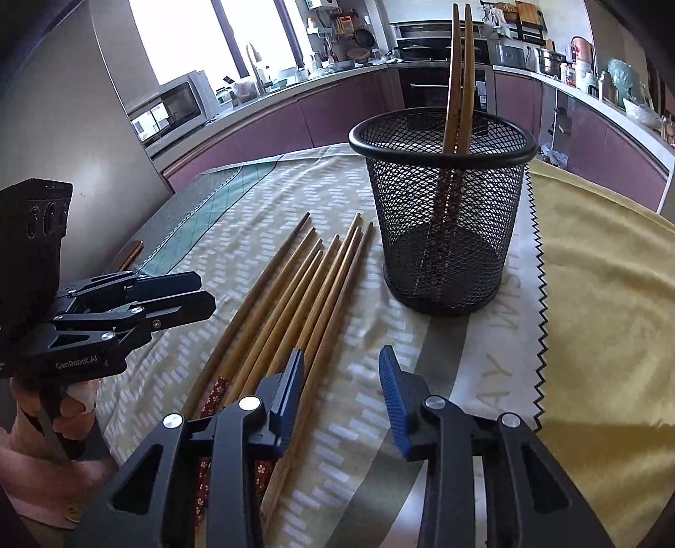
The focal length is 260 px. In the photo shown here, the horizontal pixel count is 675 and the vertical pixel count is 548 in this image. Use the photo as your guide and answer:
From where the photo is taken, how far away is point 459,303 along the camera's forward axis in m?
0.134

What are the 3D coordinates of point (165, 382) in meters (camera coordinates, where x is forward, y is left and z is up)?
(0.157, 0.133, -0.069)

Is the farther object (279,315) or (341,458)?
(279,315)

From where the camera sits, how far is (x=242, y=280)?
0.207 metres

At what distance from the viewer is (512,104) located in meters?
1.300

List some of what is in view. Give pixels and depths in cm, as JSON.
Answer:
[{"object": "cup", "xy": [450, 239], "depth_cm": 10.2}]

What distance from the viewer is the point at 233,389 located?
0.139 metres

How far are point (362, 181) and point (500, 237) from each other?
189mm

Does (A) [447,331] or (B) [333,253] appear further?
(B) [333,253]

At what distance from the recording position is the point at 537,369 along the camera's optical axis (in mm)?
104

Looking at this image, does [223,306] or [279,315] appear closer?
[279,315]

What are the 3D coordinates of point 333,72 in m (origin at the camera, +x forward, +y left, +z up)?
(1.395, 0.040, 1.609)

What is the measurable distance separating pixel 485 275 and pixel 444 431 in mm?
89

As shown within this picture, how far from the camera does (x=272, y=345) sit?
153 mm

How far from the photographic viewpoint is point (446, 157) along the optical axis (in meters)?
0.071

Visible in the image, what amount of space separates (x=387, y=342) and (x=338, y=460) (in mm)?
69

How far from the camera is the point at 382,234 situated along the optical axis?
0.139 m

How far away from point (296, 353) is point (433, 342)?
74 mm
